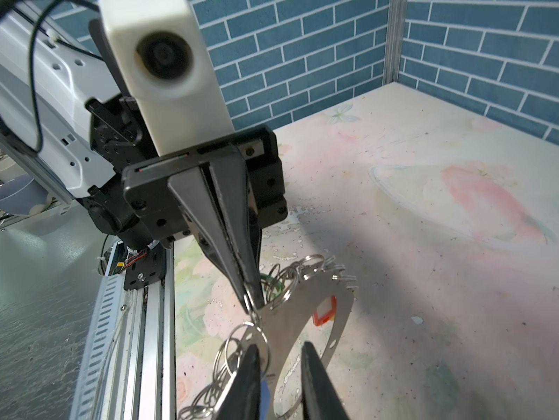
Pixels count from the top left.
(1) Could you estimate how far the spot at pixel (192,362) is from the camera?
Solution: About 302 mm.
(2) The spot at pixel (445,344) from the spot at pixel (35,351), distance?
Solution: About 581 mm.
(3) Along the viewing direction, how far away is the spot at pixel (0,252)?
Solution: About 562 mm.
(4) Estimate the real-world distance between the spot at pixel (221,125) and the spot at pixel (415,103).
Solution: About 654 mm.
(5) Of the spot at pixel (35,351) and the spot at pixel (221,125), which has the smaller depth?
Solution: The spot at pixel (221,125).
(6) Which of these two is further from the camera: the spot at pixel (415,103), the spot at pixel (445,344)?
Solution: The spot at pixel (415,103).
